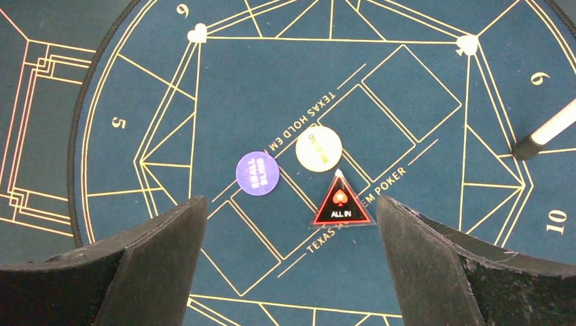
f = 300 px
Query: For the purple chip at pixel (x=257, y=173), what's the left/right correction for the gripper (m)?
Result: 0.037 m left
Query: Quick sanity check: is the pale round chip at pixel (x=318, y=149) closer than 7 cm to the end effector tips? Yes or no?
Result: no
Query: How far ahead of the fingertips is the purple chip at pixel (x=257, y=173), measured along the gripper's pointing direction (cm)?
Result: approx. 13.2 cm
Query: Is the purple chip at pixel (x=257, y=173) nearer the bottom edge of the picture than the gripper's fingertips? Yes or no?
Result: no
